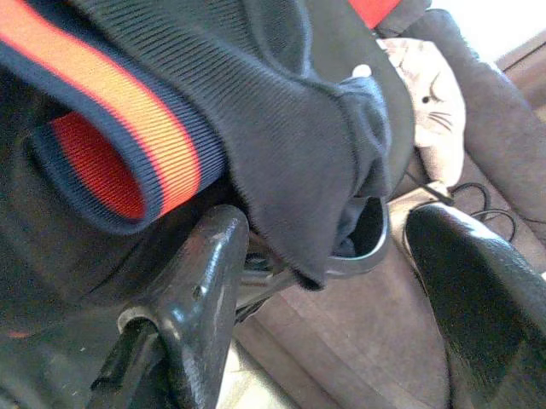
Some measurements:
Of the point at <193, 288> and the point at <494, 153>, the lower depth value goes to the point at <193, 288>.
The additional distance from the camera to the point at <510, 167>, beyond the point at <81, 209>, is 85.9 centimetres.
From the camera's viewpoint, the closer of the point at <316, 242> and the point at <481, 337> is the point at <481, 337>.
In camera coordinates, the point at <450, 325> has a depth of 8.0 centimetres.
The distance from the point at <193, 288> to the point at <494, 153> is 109.6 centimetres.
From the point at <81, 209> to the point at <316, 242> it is 7.6 centimetres.
